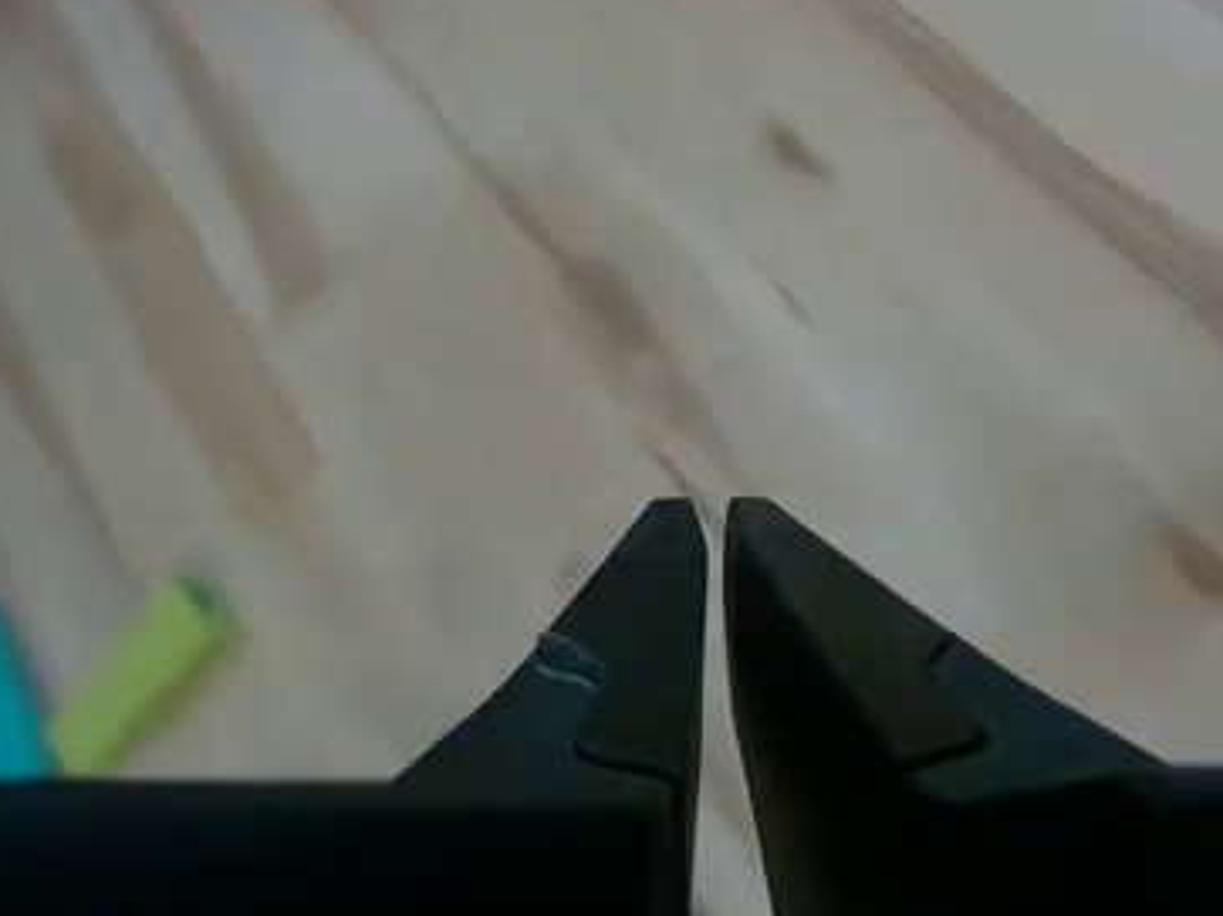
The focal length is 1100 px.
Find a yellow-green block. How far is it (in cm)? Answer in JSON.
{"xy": [133, 691], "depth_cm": 35.6}
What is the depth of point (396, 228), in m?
0.36
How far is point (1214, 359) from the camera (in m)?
0.25
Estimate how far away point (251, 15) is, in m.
0.41
